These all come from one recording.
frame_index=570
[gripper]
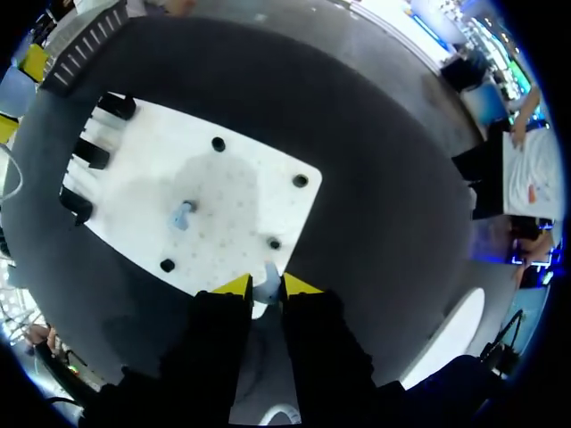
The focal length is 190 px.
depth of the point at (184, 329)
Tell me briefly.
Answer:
Somewhere near 15.5 cm.
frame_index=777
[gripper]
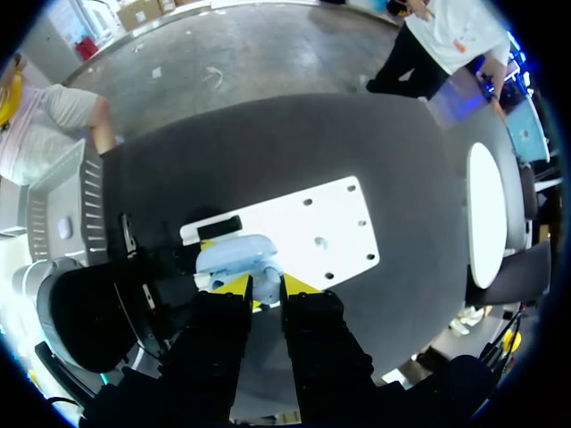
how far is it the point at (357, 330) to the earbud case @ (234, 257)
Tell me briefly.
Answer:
Approximately 31.4 cm.
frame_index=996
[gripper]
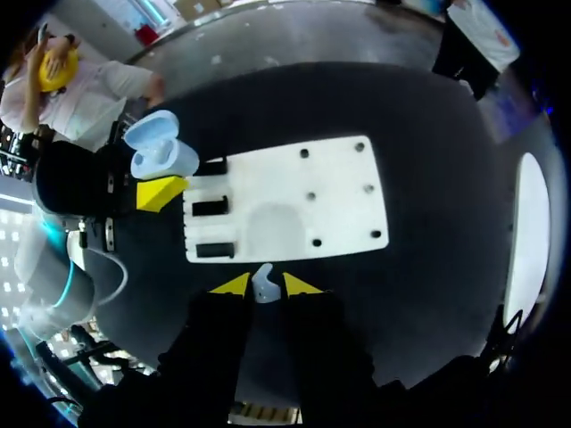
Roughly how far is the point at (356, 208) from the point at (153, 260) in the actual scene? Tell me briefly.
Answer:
34.6 cm
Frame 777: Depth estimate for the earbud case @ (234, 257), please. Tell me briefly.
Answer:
Approximately 9.6 cm.
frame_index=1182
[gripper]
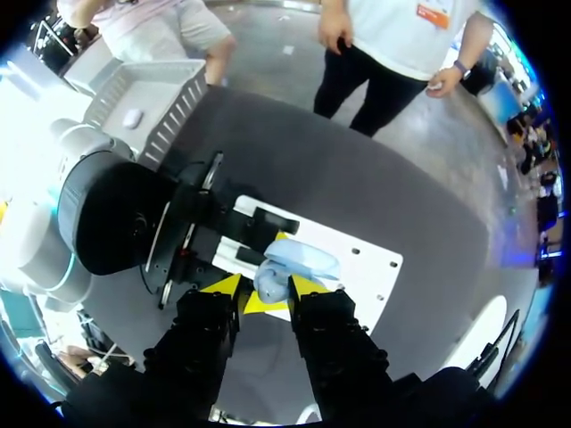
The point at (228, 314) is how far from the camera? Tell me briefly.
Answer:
That's 7.1 cm.
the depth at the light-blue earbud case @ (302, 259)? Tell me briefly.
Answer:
Roughly 10.2 cm.
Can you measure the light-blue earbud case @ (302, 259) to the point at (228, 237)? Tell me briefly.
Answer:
5.4 cm or so.
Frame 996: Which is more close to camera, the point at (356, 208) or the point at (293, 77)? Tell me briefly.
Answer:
The point at (356, 208) sits closer.
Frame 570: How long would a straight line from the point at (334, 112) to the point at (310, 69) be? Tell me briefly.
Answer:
roughly 6.6 cm
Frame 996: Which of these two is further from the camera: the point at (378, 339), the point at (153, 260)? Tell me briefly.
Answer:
My answer is the point at (153, 260).
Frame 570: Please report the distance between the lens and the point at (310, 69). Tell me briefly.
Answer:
18.1 cm from the camera.
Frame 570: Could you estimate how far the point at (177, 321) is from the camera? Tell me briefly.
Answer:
I'd say 15.4 cm.
